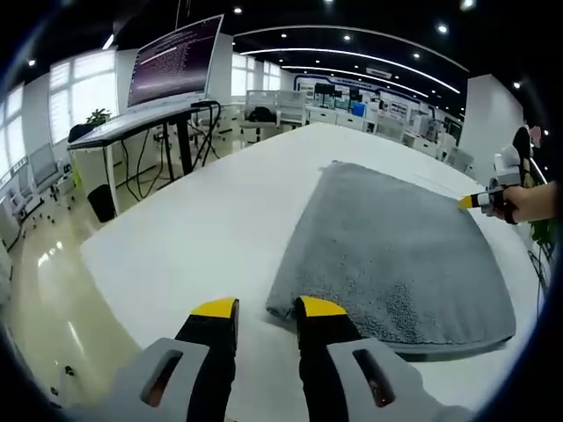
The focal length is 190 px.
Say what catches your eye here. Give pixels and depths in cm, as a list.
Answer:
- grey towel (397, 255): 17.1 cm
- white worktop (211, 229): 19.2 cm

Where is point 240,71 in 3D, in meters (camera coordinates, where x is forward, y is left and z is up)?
(4.343, 1.089, 4.269)

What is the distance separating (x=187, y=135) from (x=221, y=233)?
0.480 meters

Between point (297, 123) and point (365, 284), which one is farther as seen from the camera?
point (297, 123)

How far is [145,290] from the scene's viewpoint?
12.0 centimetres

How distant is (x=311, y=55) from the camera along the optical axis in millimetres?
4481

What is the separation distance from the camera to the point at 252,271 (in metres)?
0.152

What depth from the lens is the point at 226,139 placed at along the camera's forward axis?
3542mm

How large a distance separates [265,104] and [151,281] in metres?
2.893

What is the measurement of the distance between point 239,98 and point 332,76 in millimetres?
3592

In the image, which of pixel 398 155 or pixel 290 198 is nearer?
pixel 290 198

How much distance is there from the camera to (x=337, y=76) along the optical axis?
200.12 inches

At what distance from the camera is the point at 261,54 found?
14.865ft

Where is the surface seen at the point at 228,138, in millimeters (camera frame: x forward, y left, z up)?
(3588, 1013, 1569)

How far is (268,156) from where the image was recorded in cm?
39.2

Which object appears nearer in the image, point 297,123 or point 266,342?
point 266,342

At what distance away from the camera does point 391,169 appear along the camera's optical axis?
0.415m

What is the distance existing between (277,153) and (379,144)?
54.7 centimetres
